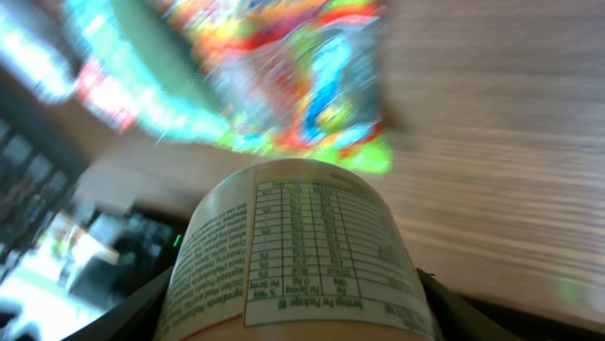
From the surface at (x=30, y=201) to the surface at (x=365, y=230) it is 20.8 in.
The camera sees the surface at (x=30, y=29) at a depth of 9.8 in.
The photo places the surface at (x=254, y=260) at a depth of 2.5 in.
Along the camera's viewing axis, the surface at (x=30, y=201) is 16.8 in out.
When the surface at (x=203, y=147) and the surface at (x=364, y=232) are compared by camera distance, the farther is the surface at (x=203, y=147).
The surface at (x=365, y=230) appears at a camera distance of 3.0 in.
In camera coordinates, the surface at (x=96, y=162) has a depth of 17.8 in.
